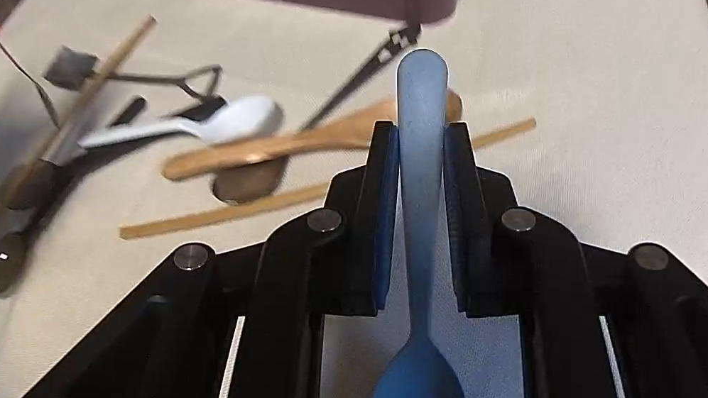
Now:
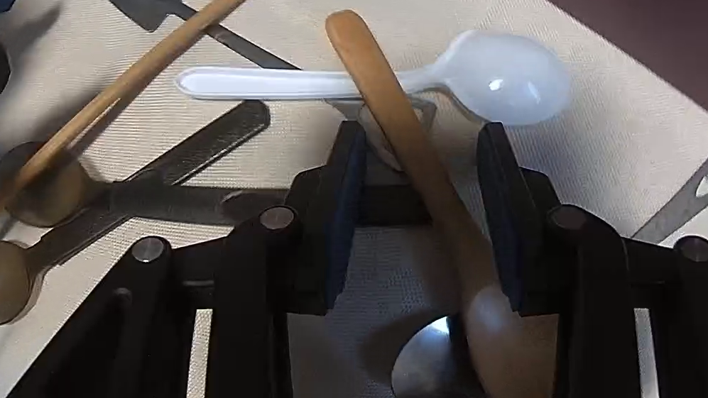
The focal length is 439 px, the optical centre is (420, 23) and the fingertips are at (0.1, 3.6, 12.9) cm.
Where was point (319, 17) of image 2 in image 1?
[163, 51]
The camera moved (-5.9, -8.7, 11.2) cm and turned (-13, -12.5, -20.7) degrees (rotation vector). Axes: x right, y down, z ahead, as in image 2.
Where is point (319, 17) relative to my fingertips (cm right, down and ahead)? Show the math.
Match in image 1: (163, 51)
Lens distortion: too large to triangulate
Estimated depth: about 15.4 cm
Right of the camera = (x - centre x) * depth / focal length = (319 - 420) * 15.4 / 439 = -3.5 cm
Down from the camera = (y - centre y) * depth / focal length = (17 - 23) * 15.4 / 439 = -0.2 cm
Offset = (right, down, depth) - fingertips = (-3.5, -0.2, 15.4) - (0.1, 3.6, 12.9) = (-3.6, -3.8, 2.5) cm
Between the fingers? no
